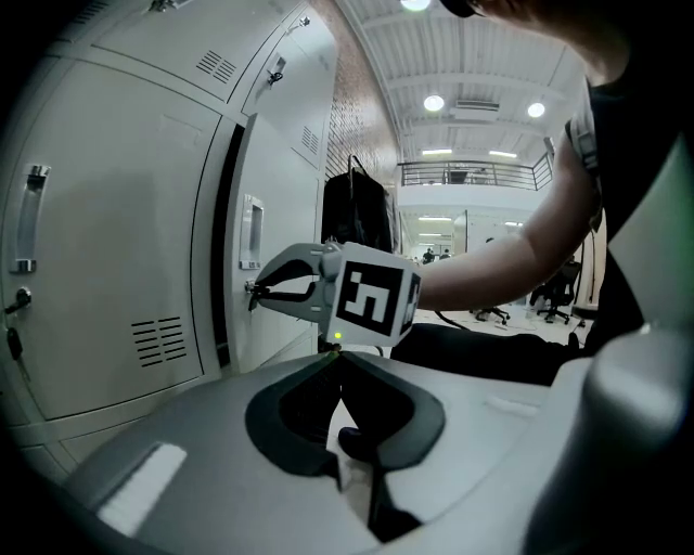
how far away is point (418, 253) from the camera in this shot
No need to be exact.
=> 567 centimetres
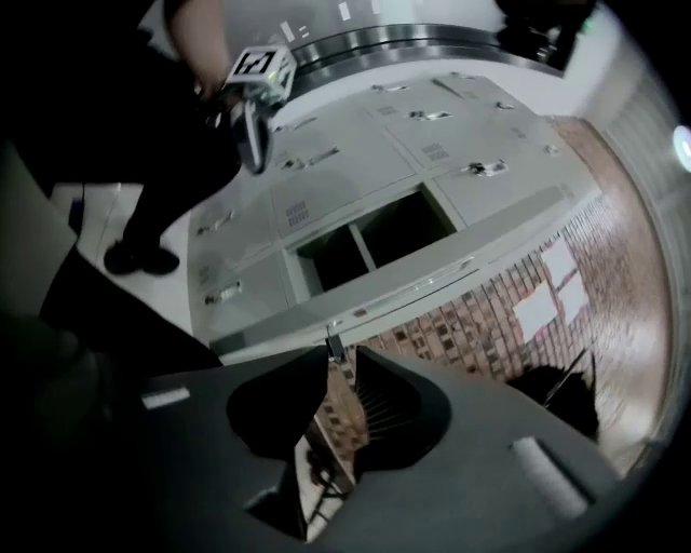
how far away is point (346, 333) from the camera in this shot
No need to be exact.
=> 37 centimetres
